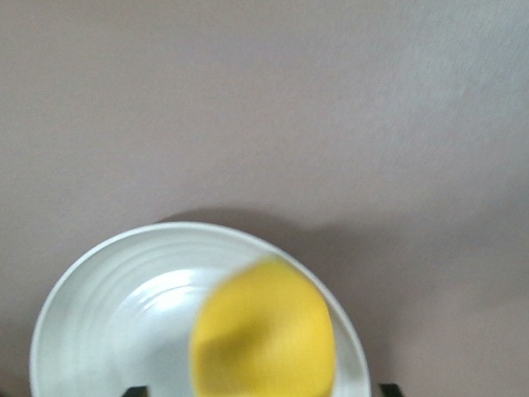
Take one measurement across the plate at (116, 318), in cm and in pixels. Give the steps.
True size ≈ 19.9 cm
Edge pixels: (30, 358), (364, 358)
Apparent size = 364 - 30 = 334 px
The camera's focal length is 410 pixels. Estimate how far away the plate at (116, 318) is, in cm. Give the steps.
Distance from the camera = focal length · true size / apparent size = 410 · 19.9 / 334 = 24.4 cm
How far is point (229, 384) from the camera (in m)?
0.178
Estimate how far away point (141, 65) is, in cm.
22.8
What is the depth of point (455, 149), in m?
0.213
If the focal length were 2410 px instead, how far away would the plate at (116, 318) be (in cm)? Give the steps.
Distance from the camera = focal length · true size / apparent size = 2410 · 19.9 / 334 = 143.6 cm
